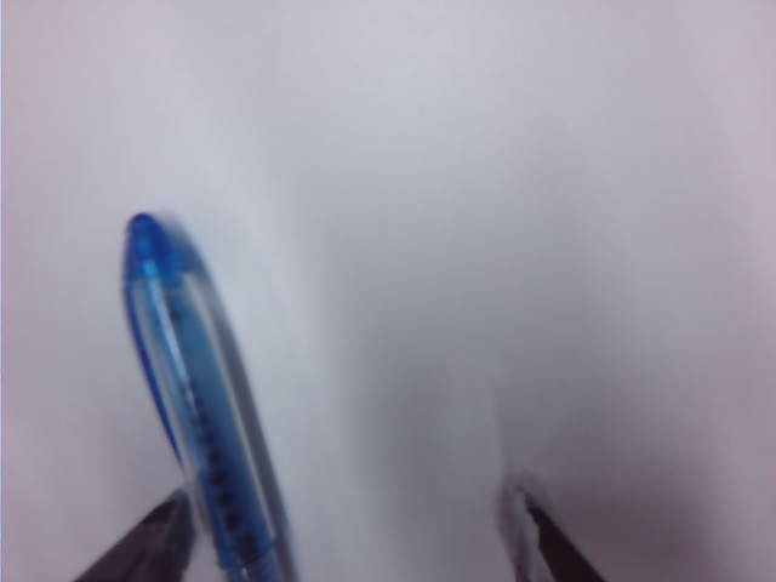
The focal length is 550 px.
Relative to my fingers, the pen seen at 200,399 is on my left.
Going by the hand-eye camera, the hand must shift toward the pen seen at 200,399 up.
The forward distance from the fingertips along the approach axis to the pen seen at 200,399 is 0.7 cm.
